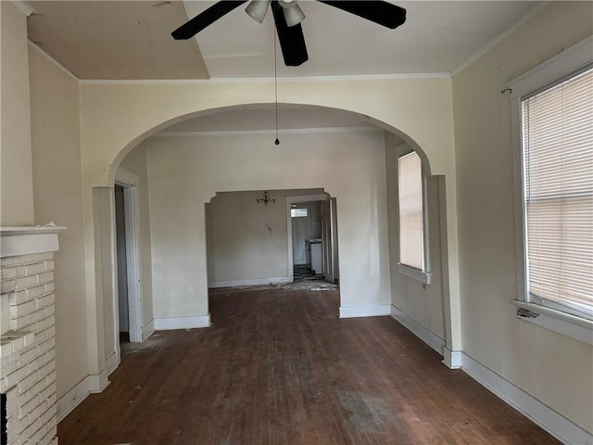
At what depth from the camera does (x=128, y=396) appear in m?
3.11

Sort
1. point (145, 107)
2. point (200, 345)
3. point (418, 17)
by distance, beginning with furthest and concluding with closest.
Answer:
point (200, 345), point (145, 107), point (418, 17)

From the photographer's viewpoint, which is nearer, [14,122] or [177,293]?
[14,122]

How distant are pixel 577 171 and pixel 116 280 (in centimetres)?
390

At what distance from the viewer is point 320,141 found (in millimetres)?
5207

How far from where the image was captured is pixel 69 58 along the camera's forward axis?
9.10 feet

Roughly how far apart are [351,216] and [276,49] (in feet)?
9.69

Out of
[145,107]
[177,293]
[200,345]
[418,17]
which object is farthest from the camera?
[177,293]

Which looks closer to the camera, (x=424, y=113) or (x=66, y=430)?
(x=66, y=430)

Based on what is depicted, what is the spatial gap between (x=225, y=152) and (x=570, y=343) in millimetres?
4250

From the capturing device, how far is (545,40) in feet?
7.50

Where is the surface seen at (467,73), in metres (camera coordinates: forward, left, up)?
(3.16, -1.46, 1.27)

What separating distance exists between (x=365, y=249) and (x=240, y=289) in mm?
3737

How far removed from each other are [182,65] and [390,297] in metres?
4.03

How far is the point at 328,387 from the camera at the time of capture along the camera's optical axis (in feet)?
10.3

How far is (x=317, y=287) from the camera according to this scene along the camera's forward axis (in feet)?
25.7

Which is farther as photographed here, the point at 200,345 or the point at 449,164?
the point at 200,345

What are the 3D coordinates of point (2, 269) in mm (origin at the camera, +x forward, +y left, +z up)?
(1832, 1452, -231)

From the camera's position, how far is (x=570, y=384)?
2.16 meters

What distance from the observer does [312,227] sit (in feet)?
39.2

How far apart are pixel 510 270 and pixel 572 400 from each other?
86 cm

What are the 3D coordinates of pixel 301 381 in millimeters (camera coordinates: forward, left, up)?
(3260, -45, -1395)

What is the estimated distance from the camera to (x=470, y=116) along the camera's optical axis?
124 inches
